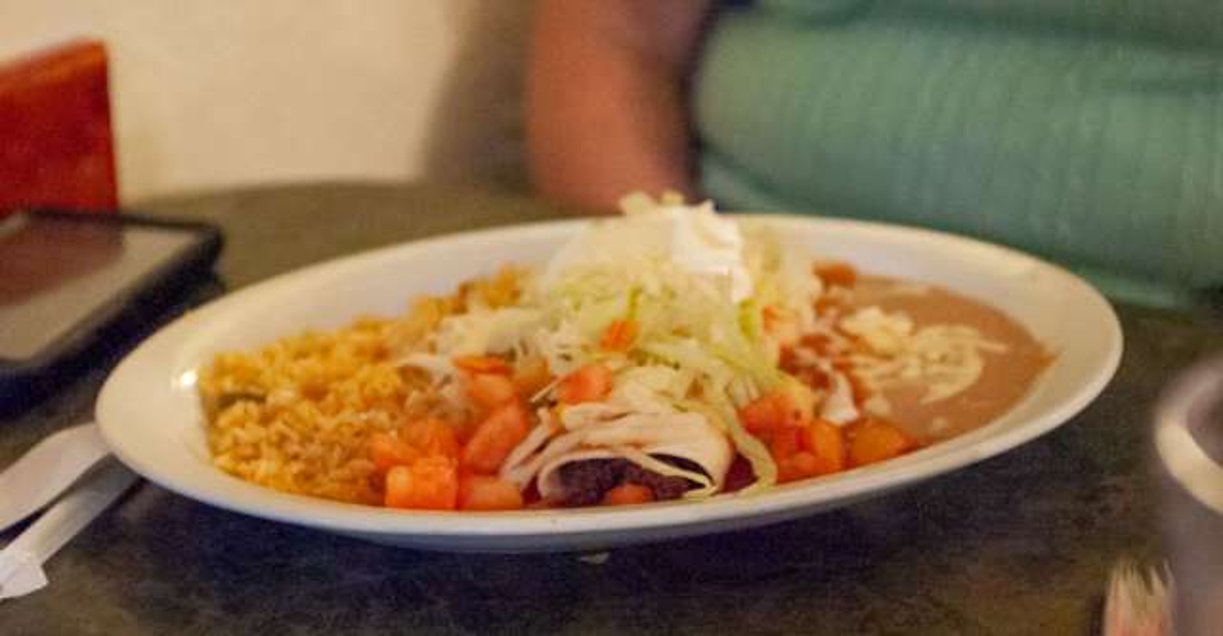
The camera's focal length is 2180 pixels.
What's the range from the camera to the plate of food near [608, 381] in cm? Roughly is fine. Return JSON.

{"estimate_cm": 62}

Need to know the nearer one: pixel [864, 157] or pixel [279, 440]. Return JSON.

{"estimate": "pixel [279, 440]"}

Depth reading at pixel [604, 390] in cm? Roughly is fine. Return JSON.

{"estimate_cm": 62}

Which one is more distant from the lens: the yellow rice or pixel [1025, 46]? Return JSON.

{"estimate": "pixel [1025, 46]"}

